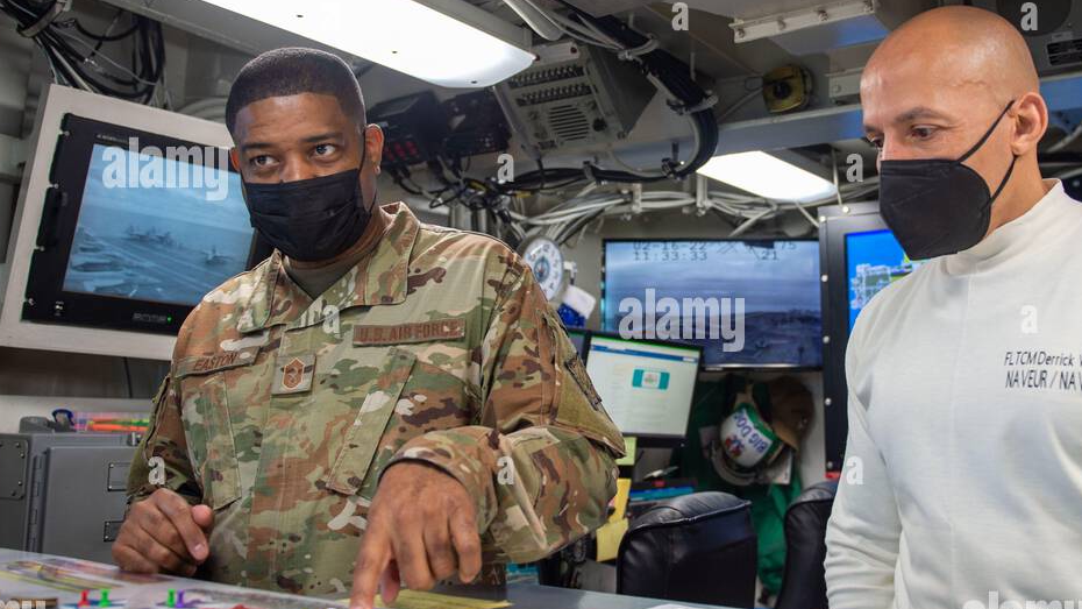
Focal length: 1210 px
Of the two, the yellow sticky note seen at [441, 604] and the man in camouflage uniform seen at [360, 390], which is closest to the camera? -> the yellow sticky note
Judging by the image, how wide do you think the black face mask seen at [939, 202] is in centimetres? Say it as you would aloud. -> fourteen centimetres
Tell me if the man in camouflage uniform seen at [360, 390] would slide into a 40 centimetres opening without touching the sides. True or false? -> false
